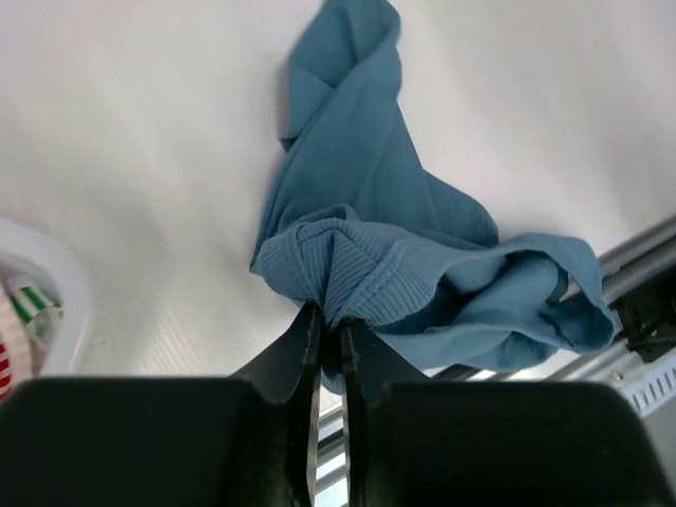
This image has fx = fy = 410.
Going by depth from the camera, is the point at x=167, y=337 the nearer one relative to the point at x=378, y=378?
no
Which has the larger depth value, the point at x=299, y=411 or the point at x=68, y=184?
the point at x=68, y=184
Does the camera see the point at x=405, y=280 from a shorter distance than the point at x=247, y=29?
yes
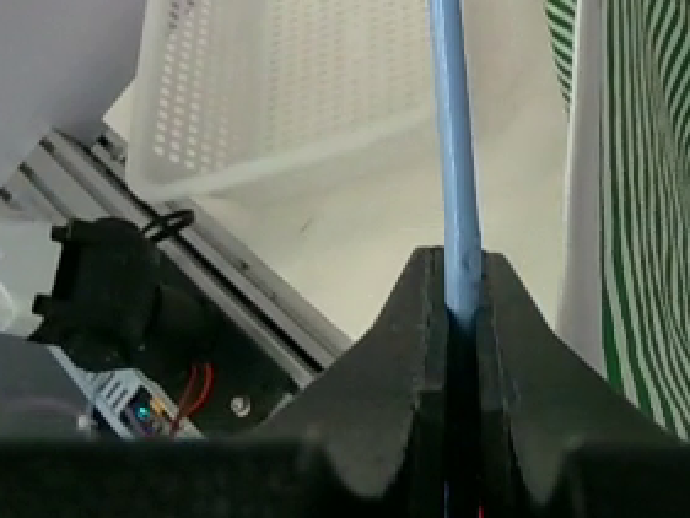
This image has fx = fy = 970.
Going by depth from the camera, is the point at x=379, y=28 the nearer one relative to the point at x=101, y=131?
yes
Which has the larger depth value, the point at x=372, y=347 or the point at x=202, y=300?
the point at x=202, y=300
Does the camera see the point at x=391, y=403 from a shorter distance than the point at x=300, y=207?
yes
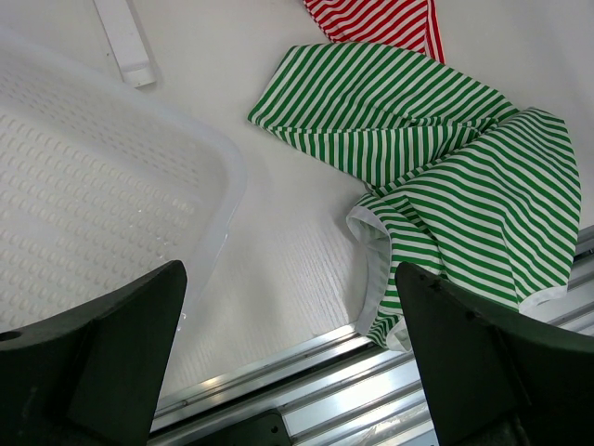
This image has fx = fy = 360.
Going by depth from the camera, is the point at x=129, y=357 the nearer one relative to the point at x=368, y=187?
yes
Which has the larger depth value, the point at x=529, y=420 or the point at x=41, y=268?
the point at x=41, y=268
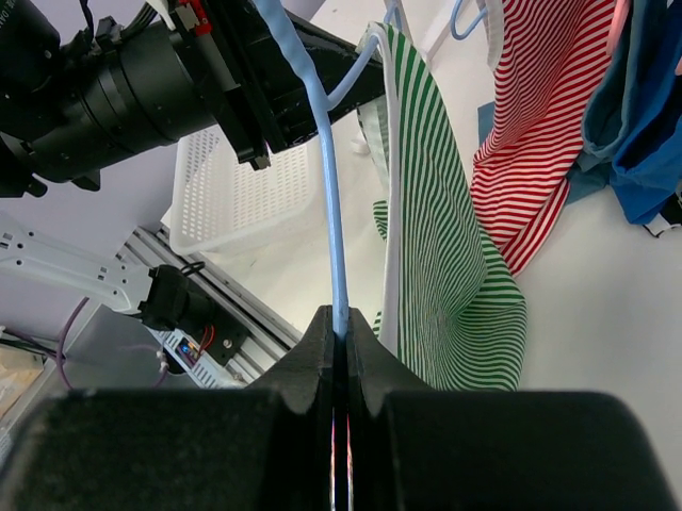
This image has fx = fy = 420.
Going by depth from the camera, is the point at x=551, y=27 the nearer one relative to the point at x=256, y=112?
no
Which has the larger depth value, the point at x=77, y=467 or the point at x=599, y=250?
the point at x=599, y=250
